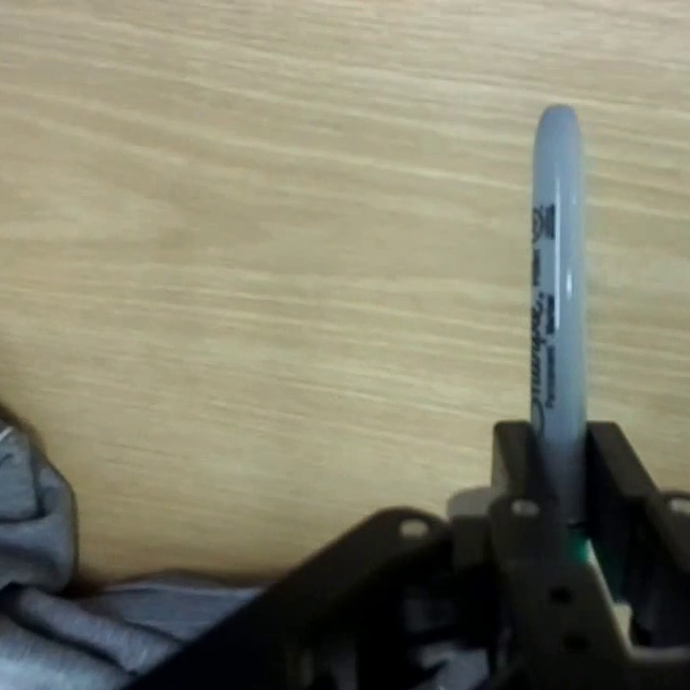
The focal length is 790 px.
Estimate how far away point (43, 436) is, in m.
0.395
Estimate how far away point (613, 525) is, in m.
0.143
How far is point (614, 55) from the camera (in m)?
0.272
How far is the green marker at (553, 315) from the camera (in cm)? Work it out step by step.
Physical size ≈ 1.1 cm
Opposite edges: (531, 315), (585, 315)
Size in pixels = 585 − 531 = 54 px
Distance = focal length × physical size / size in pixels = 790 × 1.1 / 54 = 16.1 cm
